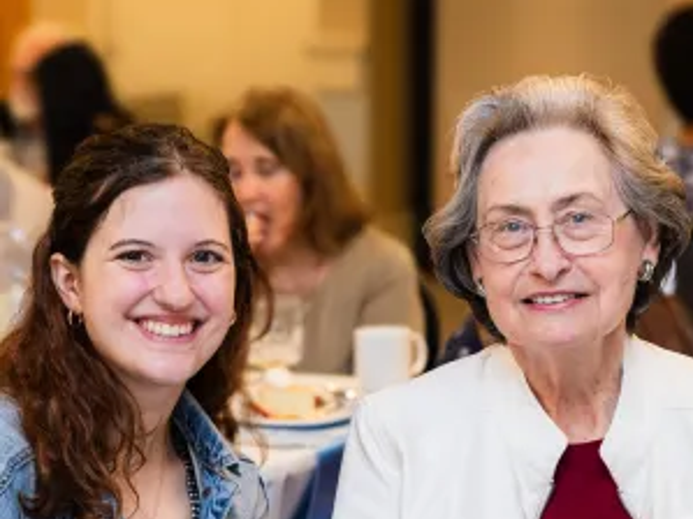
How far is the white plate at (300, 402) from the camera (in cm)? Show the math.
Opposite edges: (243, 392), (355, 404)
Real size ≈ 20.9 cm
Size in the image = √((355 - 243)² + (404 - 392)²) = 113 px
Focal length ≈ 2150 px
Depth = focal length × real size / size in the image = 2150 × 20.9 / 113 = 397.7 cm
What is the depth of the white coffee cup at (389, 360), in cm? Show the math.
Opposite edges: (353, 359), (426, 359)
Real size ≈ 14.0 cm
Size in the image = 426 - 353 = 73 px
Depth = focal length × real size / size in the image = 2150 × 14.0 / 73 = 412.3 cm
